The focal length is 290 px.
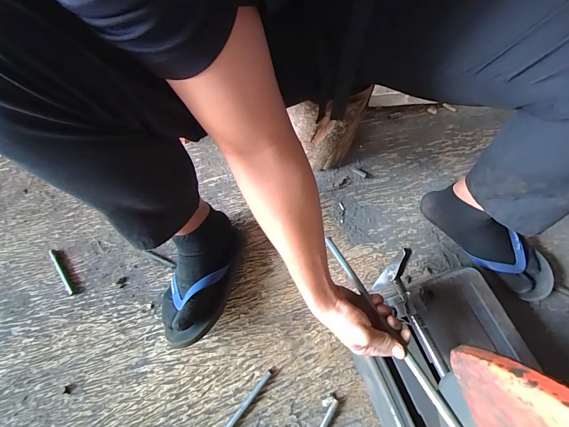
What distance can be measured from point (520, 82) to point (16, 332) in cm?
85.6

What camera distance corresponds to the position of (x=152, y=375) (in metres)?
0.506

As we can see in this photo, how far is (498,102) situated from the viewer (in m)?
0.344

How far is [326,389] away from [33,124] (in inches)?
21.08

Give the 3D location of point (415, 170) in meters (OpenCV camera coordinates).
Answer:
(0.305, -0.100, 0.676)

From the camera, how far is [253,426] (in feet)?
1.569

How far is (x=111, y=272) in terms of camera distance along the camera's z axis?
0.576 metres

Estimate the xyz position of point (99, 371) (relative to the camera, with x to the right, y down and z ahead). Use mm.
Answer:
(-332, 282, 508)

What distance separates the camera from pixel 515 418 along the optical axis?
7.80 inches

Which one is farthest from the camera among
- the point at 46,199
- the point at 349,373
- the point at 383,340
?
the point at 46,199

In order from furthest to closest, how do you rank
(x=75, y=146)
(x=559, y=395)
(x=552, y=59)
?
(x=552, y=59) → (x=75, y=146) → (x=559, y=395)

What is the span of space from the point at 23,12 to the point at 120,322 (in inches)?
20.41

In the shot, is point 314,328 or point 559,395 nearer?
point 559,395

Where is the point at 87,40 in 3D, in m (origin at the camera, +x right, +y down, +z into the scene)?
(-0.133, -0.117, 0.196)

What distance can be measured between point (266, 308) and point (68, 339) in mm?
371

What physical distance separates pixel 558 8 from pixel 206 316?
572 millimetres

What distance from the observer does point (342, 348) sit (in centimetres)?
52.5

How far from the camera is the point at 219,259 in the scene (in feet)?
1.740

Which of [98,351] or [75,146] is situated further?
[98,351]

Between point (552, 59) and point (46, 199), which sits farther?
point (46, 199)

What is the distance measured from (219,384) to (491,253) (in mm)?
559

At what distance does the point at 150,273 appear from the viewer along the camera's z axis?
0.578m

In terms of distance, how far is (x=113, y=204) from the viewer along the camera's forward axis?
322 mm
